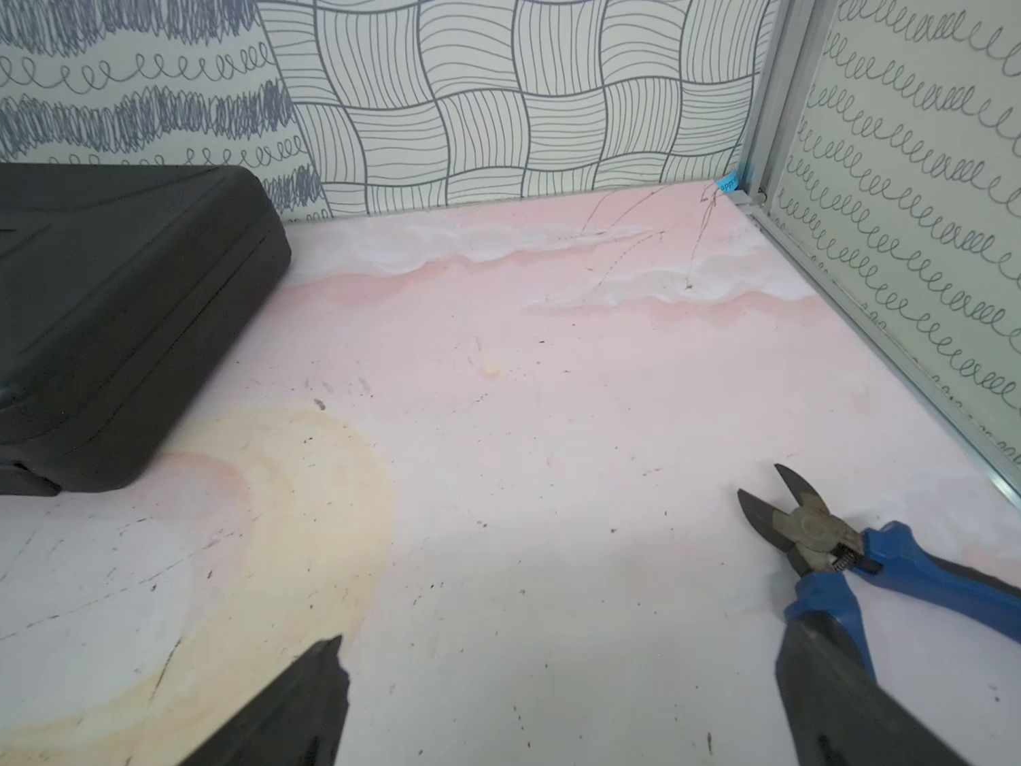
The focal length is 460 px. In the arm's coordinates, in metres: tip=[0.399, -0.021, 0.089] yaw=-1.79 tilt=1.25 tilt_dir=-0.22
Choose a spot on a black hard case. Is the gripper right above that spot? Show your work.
Black hard case: at (92, 279)
Spot straight below the gripper: (560, 743)
Gap right in the image ≈ -0.202 m
Gap up in the image ≈ 0.139 m
Image right, in the arm's axes = (cos(yaw), sin(yaw)) = (cos(-1.79), sin(-1.79)) = (-0.217, -0.976)
Image up, in the arm's axes = (-sin(yaw), cos(yaw)) = (0.976, -0.217)
Move = gap right × image right + gap up × image up = -0.202 × (-0.217, -0.976) + 0.139 × (0.976, -0.217) = (0.179, 0.167) m
New position = tip + move = (0.399, -0.021) + (0.179, 0.167) = (0.578, 0.146) m
Distance to move = √(0.179² + 0.167²) = 0.245 m
Lined up (within 0.02 m)? 0.245 ≥ 0.02, so no
